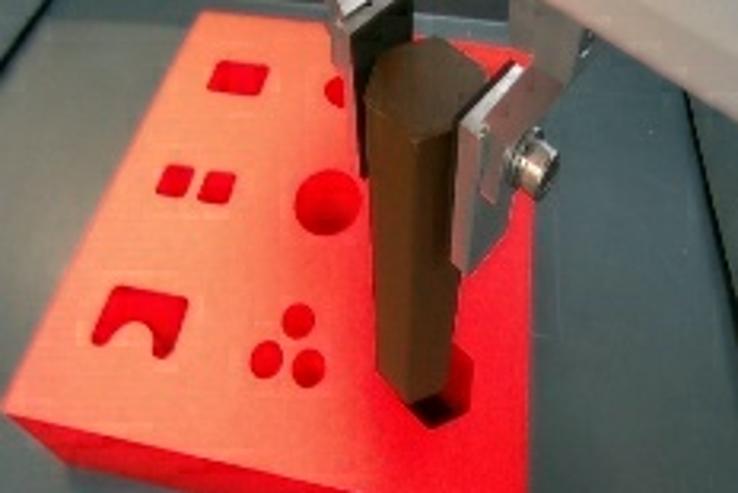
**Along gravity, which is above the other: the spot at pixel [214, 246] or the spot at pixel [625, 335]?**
The spot at pixel [214, 246]

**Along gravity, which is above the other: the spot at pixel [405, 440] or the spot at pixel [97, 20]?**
The spot at pixel [405, 440]

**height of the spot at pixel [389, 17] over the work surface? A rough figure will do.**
7 in

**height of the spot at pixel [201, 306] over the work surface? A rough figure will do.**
2 in

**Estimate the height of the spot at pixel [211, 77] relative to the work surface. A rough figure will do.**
2 in

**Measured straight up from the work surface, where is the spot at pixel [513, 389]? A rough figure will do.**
2 in

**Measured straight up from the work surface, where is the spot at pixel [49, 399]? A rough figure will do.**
2 in

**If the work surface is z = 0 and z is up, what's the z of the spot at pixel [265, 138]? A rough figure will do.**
2 in

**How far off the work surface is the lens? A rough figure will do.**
10 in

